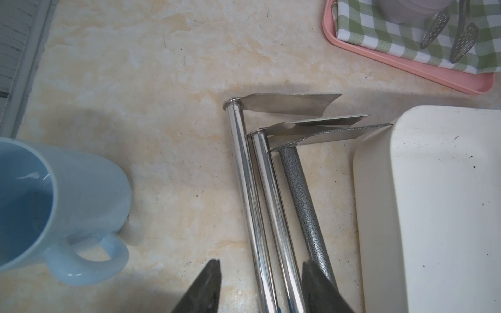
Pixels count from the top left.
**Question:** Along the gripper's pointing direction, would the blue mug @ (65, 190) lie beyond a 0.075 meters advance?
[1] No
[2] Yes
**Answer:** [1]

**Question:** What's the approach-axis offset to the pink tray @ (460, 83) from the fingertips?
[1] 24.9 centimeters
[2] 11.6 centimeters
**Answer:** [1]

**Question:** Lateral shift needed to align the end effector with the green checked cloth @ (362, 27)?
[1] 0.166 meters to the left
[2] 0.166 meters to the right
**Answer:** [2]

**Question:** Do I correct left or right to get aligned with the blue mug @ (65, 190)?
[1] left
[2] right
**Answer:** [1]

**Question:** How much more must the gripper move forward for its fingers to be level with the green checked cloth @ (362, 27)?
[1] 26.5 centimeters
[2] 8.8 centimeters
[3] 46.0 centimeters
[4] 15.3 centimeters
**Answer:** [1]

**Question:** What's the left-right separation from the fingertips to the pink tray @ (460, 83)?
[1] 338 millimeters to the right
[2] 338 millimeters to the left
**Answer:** [1]

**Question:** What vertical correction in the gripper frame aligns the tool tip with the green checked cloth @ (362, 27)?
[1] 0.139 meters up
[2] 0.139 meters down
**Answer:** [1]

